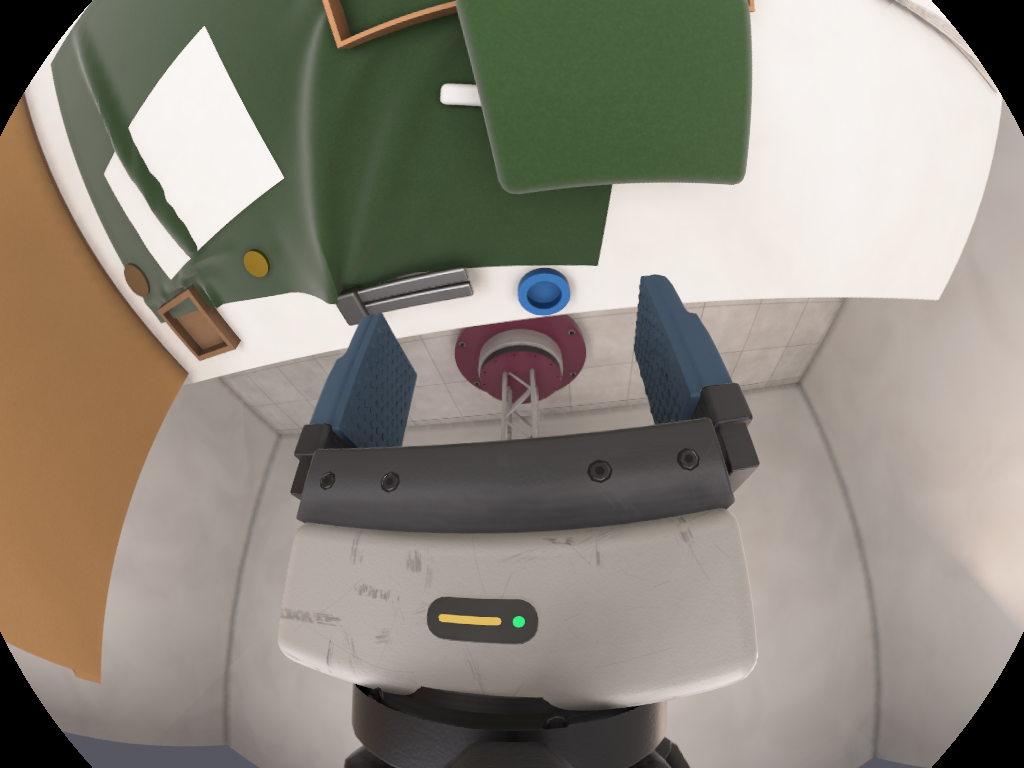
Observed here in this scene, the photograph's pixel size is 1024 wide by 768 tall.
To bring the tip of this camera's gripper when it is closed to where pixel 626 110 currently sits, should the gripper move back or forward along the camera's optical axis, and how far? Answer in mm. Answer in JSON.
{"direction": "forward", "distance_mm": 19}

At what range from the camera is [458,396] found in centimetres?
173.1

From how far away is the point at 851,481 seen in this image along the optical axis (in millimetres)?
1098

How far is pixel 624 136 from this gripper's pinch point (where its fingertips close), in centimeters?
15.0

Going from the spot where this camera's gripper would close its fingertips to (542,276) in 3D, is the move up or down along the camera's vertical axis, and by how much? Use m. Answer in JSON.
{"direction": "up", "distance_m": 0.084}

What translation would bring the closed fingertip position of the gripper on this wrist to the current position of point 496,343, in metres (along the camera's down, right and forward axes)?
(-0.134, -0.060, 1.173)

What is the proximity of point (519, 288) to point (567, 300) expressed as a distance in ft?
0.170

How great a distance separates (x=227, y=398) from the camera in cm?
166.5

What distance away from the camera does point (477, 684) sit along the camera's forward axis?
0.131 feet

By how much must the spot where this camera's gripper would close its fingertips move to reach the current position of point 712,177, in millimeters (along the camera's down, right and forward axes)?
(-120, 136, 46)

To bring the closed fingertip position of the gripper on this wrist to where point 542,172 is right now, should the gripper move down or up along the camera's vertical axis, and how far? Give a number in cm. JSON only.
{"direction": "up", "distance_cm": 11.1}

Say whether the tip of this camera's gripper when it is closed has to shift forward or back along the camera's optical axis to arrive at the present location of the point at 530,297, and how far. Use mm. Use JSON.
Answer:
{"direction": "forward", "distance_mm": 226}

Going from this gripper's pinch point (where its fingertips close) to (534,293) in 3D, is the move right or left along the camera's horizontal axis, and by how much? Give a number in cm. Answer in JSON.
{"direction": "right", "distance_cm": 2.3}

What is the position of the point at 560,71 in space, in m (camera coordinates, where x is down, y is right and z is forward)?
(-0.174, 0.027, 0.133)

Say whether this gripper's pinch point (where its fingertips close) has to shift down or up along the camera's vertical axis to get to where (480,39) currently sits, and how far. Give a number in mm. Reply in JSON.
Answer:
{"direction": "up", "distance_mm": 167}

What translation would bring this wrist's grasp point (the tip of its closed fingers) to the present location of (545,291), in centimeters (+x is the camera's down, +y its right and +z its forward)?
(-7.6, 3.4, 21.9)

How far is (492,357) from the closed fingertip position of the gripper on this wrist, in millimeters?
1161

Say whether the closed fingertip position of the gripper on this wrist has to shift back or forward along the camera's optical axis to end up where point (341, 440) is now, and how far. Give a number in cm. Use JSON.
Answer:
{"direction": "back", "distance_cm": 3.6}

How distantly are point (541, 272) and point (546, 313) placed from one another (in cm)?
5.1

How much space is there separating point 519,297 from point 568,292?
5.0cm
